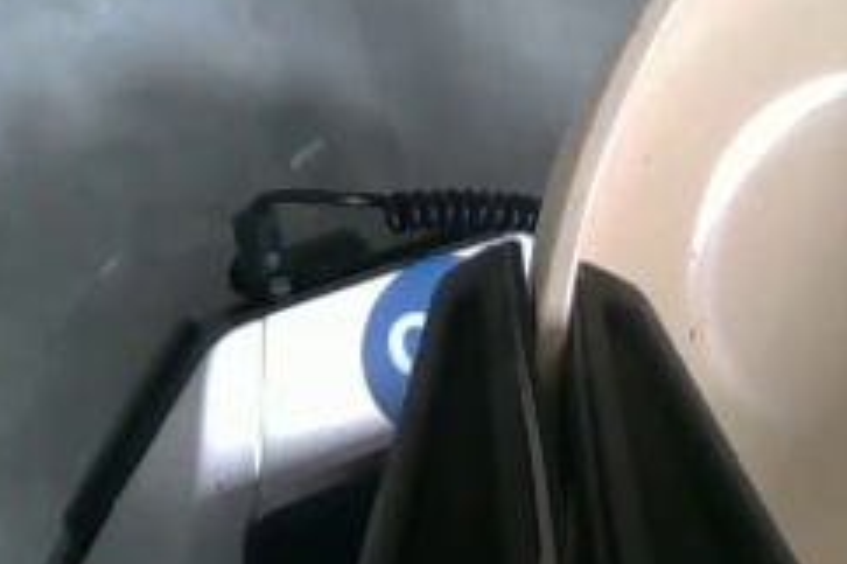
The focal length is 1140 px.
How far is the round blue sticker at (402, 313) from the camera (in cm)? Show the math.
Physical span ≈ 7.6 cm
Edges: (371, 396), (423, 262)
Apparent span = √((423 − 371)² + (396 − 262)²) = 144 px
Distance = focal length × physical span ÷ apparent span = 1140 × 7.6 ÷ 144 = 60.2 cm
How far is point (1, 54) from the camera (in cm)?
71.3
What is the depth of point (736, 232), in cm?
15.9
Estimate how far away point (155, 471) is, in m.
0.574
